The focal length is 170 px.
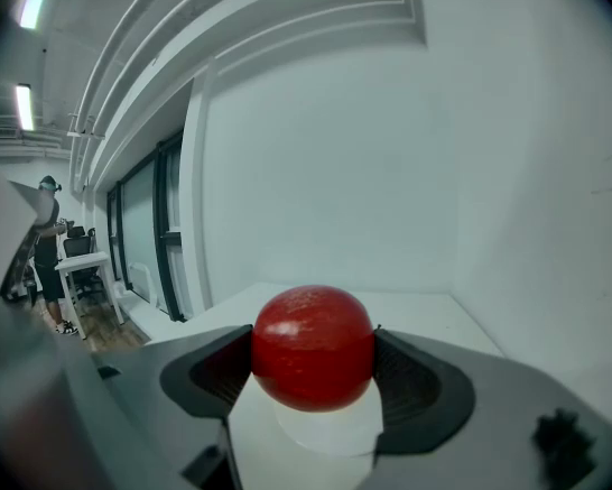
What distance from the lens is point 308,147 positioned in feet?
1.518

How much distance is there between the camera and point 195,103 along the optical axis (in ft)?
1.878

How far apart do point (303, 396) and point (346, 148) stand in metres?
0.508

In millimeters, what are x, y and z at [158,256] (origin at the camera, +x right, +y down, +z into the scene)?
(-1350, 103, 1283)

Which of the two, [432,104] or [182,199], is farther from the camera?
[182,199]

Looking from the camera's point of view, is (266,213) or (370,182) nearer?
(370,182)

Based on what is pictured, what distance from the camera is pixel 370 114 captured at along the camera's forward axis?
385mm

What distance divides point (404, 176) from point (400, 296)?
0.320 meters

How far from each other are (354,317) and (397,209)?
413 mm

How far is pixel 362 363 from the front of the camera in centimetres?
6.7

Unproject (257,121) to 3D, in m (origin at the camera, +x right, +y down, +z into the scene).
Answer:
(-0.177, -0.437, 0.514)

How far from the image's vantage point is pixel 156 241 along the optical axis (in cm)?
125.9

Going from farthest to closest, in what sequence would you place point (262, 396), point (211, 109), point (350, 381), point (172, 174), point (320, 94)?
point (172, 174) → point (211, 109) → point (320, 94) → point (262, 396) → point (350, 381)

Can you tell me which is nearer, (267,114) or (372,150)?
(372,150)

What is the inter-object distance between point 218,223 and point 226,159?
252 millimetres

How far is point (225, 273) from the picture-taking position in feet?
2.152

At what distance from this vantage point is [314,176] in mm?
470

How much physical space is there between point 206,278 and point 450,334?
858 millimetres

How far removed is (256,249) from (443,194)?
1.945 feet

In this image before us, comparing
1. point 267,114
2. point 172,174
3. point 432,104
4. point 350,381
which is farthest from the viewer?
point 172,174

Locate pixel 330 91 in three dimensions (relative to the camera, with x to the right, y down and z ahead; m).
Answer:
(0.069, -0.475, 0.412)

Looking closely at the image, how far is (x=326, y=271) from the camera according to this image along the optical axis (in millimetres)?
496

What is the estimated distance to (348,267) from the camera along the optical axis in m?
0.472
